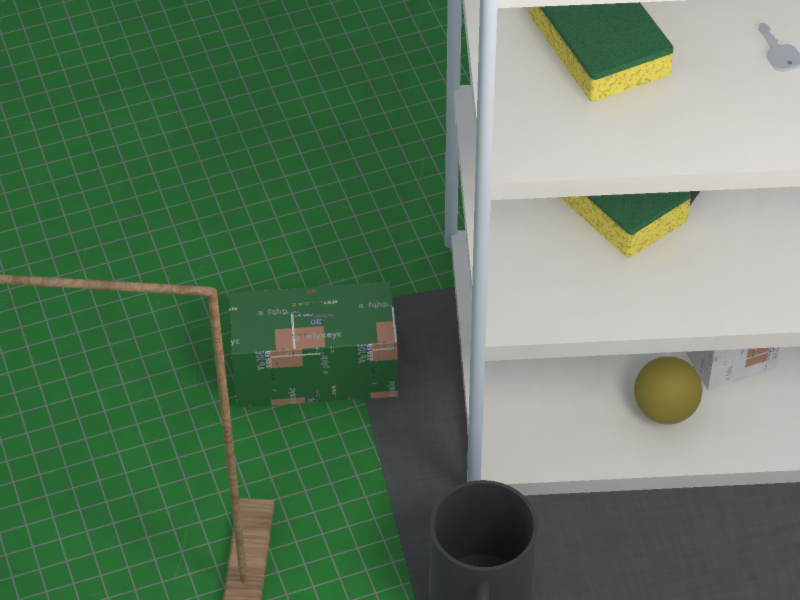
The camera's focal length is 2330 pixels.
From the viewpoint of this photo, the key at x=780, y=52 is 1.70 metres away.
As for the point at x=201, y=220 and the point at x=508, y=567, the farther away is the point at x=201, y=220.
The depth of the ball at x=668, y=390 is 1.91 metres.
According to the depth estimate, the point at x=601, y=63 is 1.66 metres from the camera.
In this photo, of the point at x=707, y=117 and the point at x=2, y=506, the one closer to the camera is the point at x=707, y=117.
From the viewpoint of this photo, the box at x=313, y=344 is 1.94 metres away.
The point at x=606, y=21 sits 1.69 metres from the camera.
